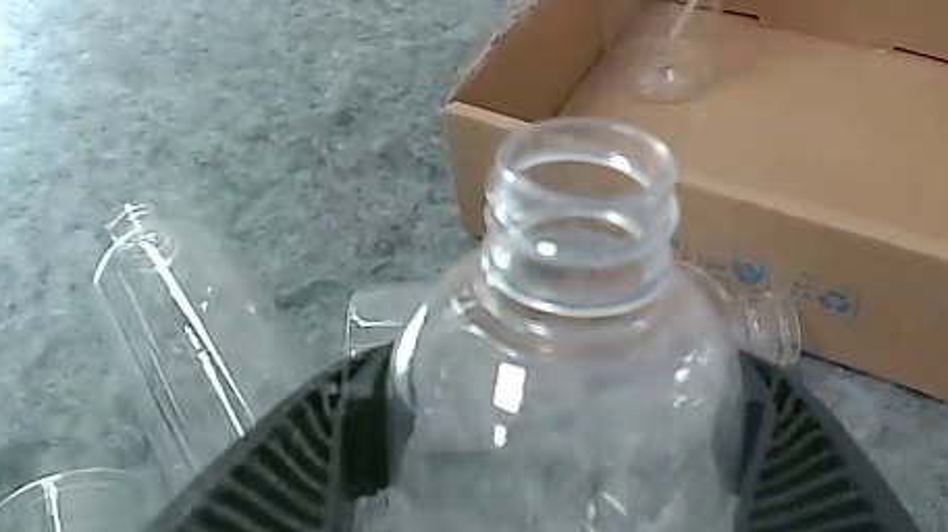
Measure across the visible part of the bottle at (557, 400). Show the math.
Actual size ~ 4.3 cm
Endpoints: (391, 400), (745, 400)
Apparent size = 745 - 391 = 354 px
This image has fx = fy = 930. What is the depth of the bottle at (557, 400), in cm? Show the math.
Distance from the camera = focal length * actual size / apparent size = 930 * 4.3 / 354 = 11.3 cm
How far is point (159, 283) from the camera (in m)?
0.301
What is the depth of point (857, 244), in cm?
22.8
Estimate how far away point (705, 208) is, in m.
0.243
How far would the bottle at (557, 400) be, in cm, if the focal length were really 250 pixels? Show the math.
Distance from the camera = focal length * actual size / apparent size = 250 * 4.3 / 354 = 3.0 cm
